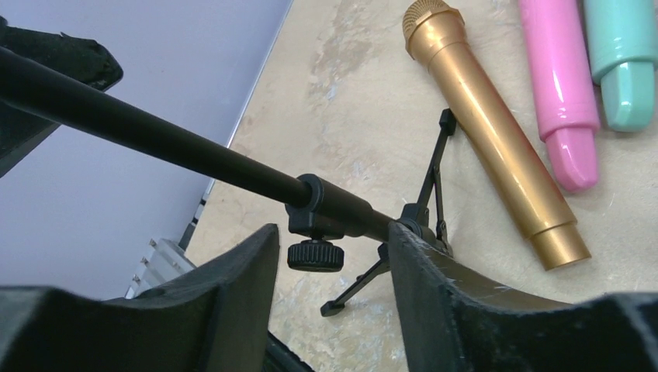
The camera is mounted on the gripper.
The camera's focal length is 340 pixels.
From the pole at (x=194, y=159) to pixel (x=50, y=250) it is 45.4 cm.
In camera coordinates, pixel (x=324, y=300) has a depth of 30.0 cm.
The camera sees pixel (x=506, y=300) at a depth of 6.9 cm.
Between the pole at (x=194, y=159) and the pink mic at (x=559, y=85), the one lying at greater depth is the pink mic.
The distance from the camera to pixel (x=185, y=205) is 52.2 cm.
